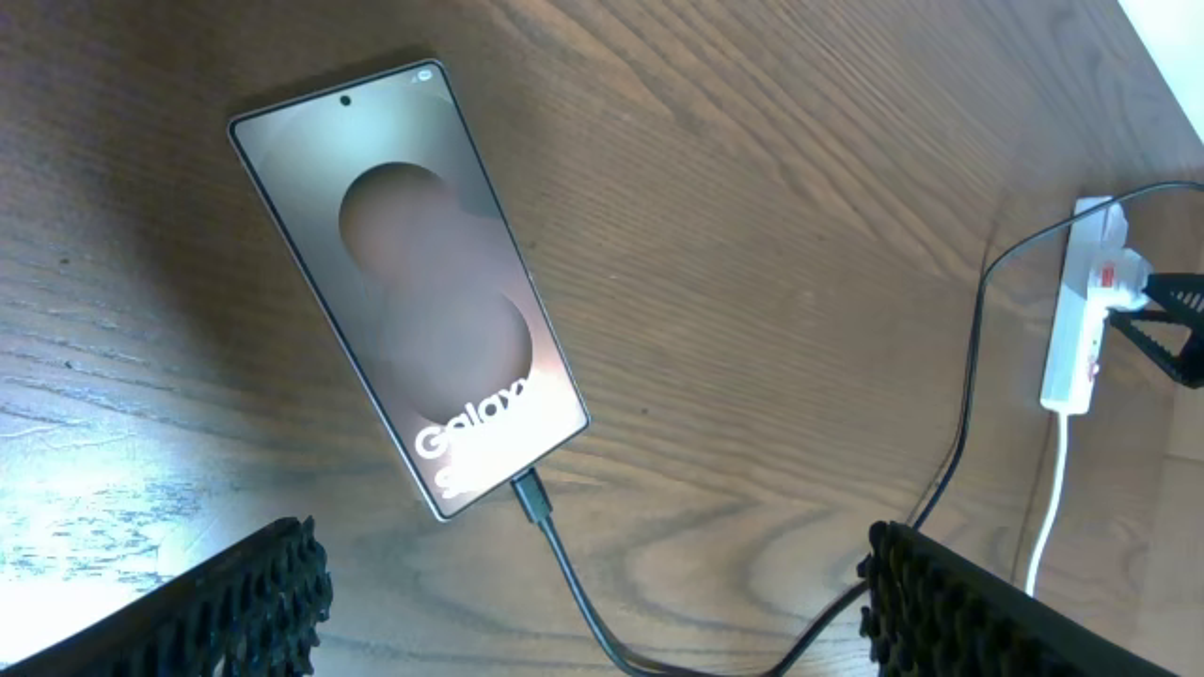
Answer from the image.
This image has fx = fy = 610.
Before I pick it up, is the phone wider than 3 cm?

Yes.

Please estimate how far the phone at pixel (362, 160) lies from the white adapter at pixel (1105, 271). Answer in cm.

63.2

Is the white adapter at pixel (1105, 271) or the phone the nearer one?

phone

The phone — how long is it (cm)?

16.1

